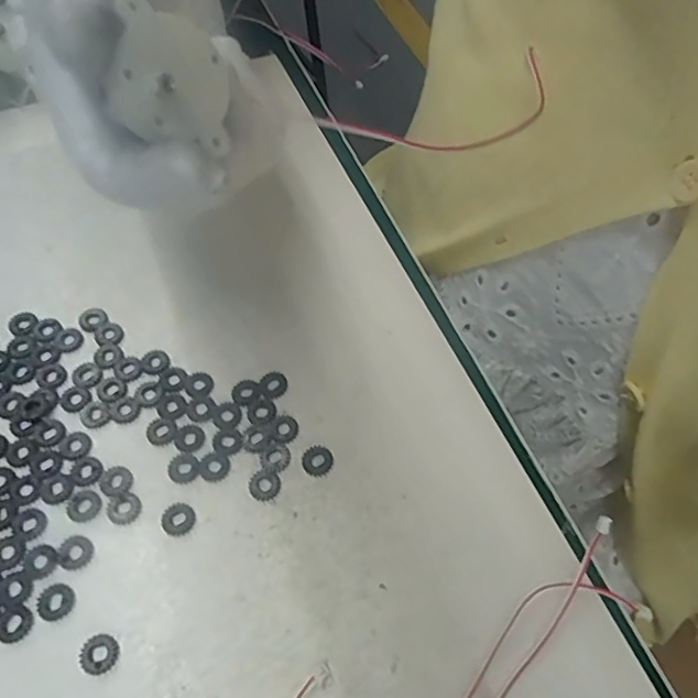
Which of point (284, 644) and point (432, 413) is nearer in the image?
point (284, 644)

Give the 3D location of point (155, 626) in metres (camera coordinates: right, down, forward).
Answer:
(-0.059, 0.085, 0.189)

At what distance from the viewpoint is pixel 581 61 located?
0.20 meters

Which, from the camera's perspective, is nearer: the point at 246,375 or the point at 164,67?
the point at 164,67

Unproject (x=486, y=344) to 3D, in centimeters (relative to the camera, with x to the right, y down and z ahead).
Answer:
(6.3, -0.2, 28.6)

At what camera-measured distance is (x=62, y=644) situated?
185 millimetres

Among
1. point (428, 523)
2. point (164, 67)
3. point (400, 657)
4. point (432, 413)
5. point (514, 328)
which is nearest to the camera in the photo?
point (164, 67)

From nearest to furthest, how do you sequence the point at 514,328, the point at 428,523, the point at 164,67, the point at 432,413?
1. the point at 164,67
2. the point at 428,523
3. the point at 432,413
4. the point at 514,328

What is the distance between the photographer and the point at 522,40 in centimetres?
21.8

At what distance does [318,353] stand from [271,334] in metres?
0.02

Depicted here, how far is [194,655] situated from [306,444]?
0.245ft

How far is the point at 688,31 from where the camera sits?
0.18 m

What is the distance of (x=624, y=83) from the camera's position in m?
0.20

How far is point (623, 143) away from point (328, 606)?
17.8cm

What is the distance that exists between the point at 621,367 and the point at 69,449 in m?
0.21

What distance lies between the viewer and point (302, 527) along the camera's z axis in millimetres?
207

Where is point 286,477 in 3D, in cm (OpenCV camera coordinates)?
(-2.2, 4.5, 21.6)

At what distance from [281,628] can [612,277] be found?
0.549 feet

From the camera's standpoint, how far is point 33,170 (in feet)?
0.95

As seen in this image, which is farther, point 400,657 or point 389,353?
point 389,353

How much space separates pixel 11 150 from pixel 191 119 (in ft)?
0.57

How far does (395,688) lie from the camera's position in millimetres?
181

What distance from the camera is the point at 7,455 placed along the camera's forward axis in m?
0.22
